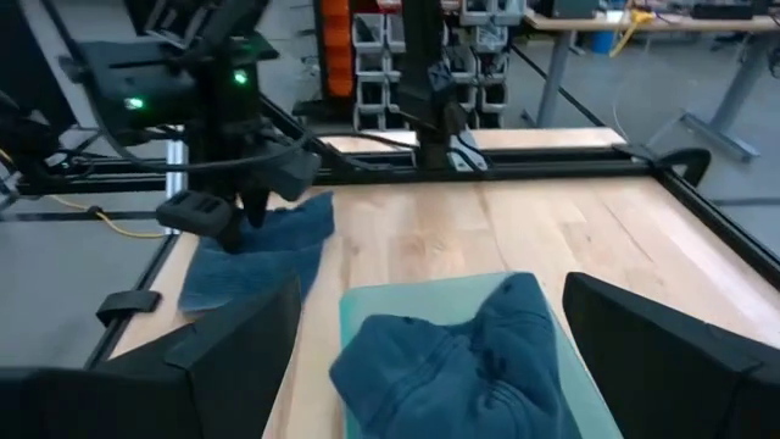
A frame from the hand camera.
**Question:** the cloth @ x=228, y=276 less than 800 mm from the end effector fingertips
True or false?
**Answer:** True

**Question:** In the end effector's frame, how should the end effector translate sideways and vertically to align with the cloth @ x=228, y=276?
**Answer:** Left: 184 mm, down: 144 mm

